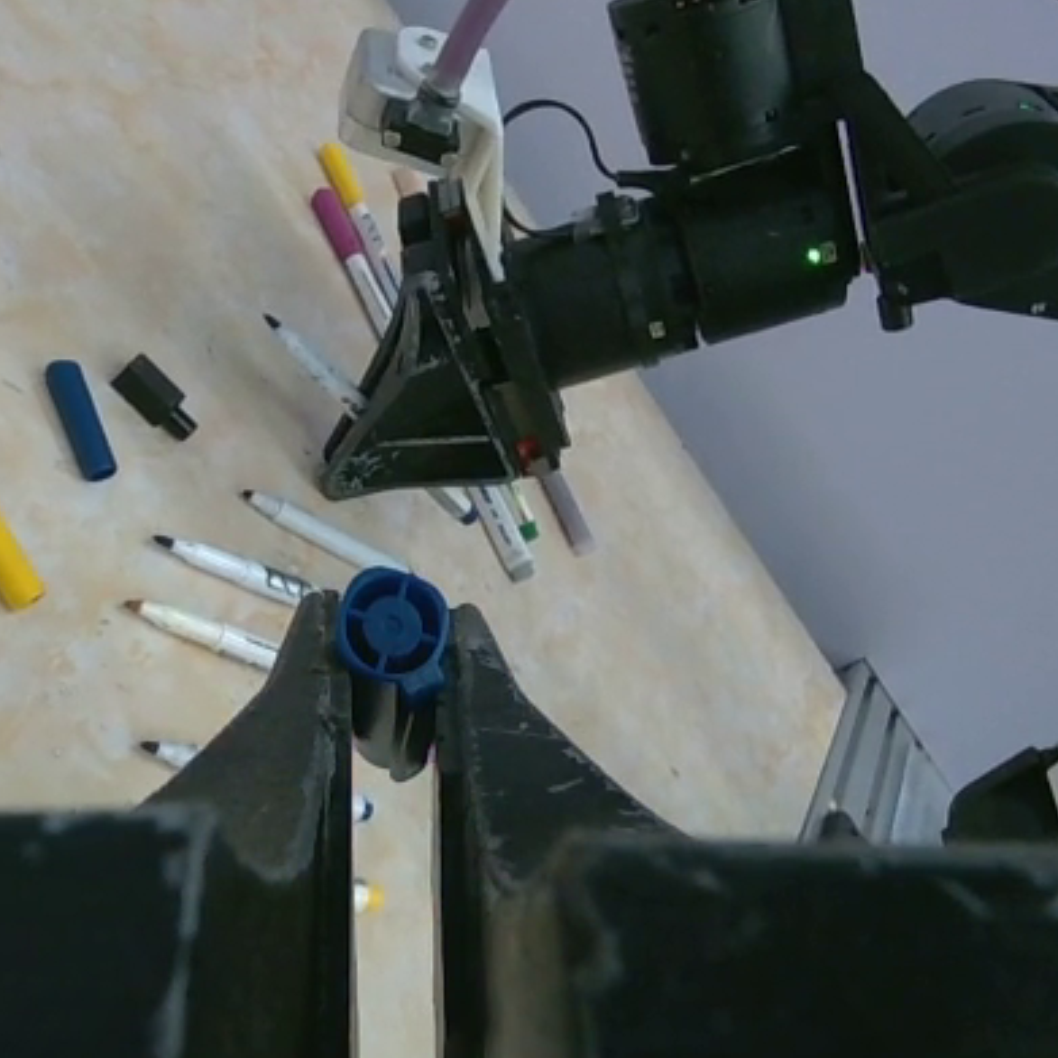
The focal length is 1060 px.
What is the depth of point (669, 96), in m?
0.329
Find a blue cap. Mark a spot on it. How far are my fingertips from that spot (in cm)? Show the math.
Where the fingertips would meet: pixel (404, 628), depth ≈ 14.9 cm
Blue cap: pixel (393, 623), depth ≈ 13.0 cm
Ahead = object depth − fingertip depth = 13.0 − 14.9 = -1.9 cm
Right of the fingertips ≈ -0.1 cm
Down from the fingertips ≈ -0.3 cm
Straight-line distance = √(ahead² + right² + down²) = √((-1.9)² + (-0.1)² + (-0.3)²) = 1.9 cm
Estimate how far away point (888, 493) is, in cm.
76.8
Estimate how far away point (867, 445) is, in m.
0.767
